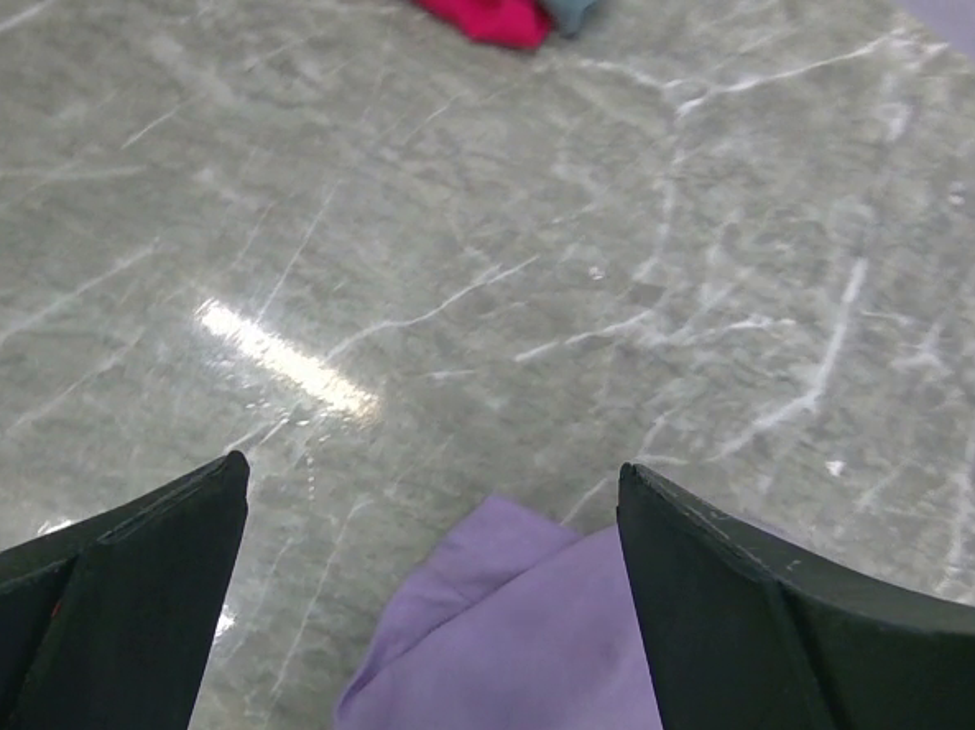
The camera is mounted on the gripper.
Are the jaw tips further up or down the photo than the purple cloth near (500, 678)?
In the photo, the jaw tips appear further up.
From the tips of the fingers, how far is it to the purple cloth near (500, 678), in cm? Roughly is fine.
21 cm in a straight line.
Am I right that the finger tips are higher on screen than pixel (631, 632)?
Yes.
